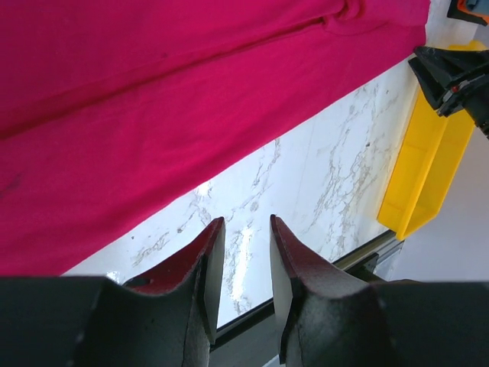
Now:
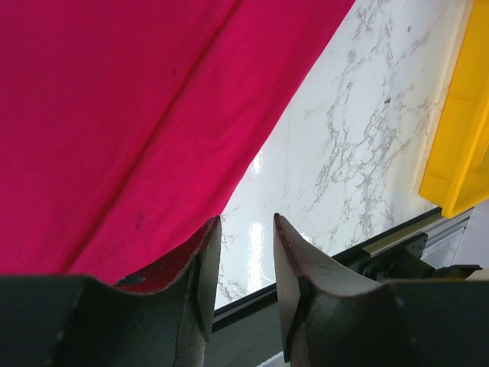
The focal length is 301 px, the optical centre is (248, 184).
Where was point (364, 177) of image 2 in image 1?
[345, 204]
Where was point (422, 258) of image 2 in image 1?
[374, 274]
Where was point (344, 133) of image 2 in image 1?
[338, 169]
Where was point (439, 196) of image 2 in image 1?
[394, 221]
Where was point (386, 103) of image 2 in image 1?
[366, 146]
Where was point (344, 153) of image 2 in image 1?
[336, 185]
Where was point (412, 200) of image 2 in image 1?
[371, 225]
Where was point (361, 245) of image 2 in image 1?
[334, 263]
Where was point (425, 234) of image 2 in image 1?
[377, 254]
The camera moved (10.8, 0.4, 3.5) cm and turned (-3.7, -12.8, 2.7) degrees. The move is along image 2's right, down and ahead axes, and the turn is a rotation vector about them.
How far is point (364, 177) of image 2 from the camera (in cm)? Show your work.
Match in image 1: (345, 204)
Lens distortion: small
With the camera's turn undone = (345, 204) rotated by (3.7, 12.8, -2.7) degrees = (427, 179)
Shift in x = 427 − 364 = 63 px
Pixels from centre = 427 − 248 = 179 px
Depth = (focal length × move right − pixels from centre × move ahead) ÷ shift = (301 × 10.8 − 179 × 3.5) ÷ 63 = (3250.8 − 626.5) ÷ 63 = 2624.3 ÷ 63 = 41.7 cm
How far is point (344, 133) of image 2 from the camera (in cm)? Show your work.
Match in image 1: (338, 169)
Lens distortion: small
With the camera's turn undone = (338, 169) rotated by (3.7, 12.8, -2.7) degrees = (417, 140)
Shift in x = 417 − 344 = 73 px
Pixels from centre = 417 − 248 = 169 px
Depth = (focal length × move right − pixels from centre × move ahead) ÷ shift = (301 × 10.8 − 169 × 3.5) ÷ 73 = (3250.8 − 591.5) ÷ 73 = 2659.3 ÷ 73 = 36.4 cm
